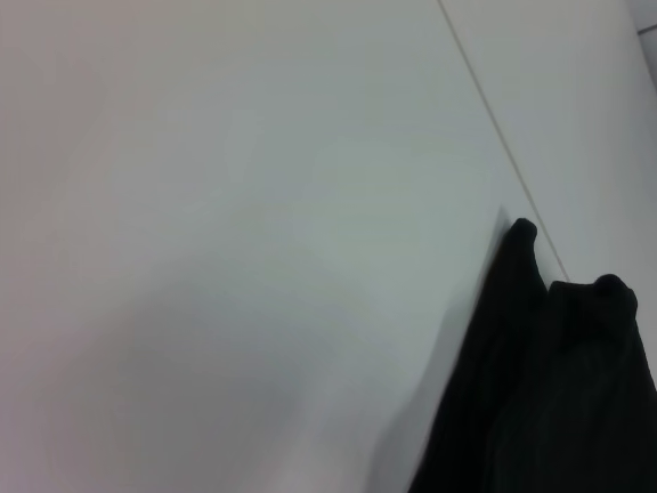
**Question:** What's the range from the camera to point (252,287)? No need to be exact.
**Answer:** 18 cm

**Question:** What's the range from the camera to point (527,247)? No need to be exact.
**Answer:** 33 cm

**Question:** What's the range from the camera to point (149,119)? No need to be exact.
**Answer:** 16 cm

**Question:** What's the range from the camera to point (643,243)? No need to be exact.
**Answer:** 58 cm

